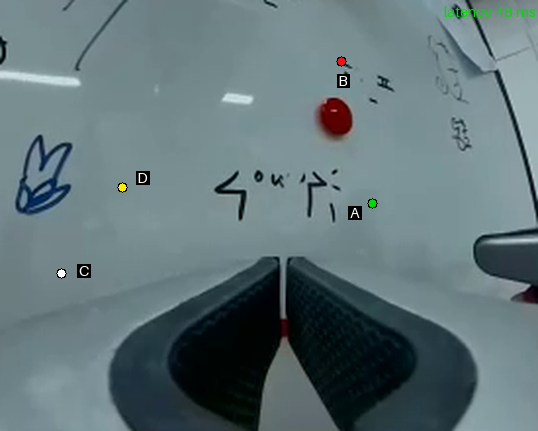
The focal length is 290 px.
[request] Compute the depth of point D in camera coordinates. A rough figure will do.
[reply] Approx. 14 cm
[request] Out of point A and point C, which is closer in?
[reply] Point C
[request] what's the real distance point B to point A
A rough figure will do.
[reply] Approx. 12 cm
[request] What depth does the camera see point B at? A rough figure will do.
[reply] Approx. 23 cm
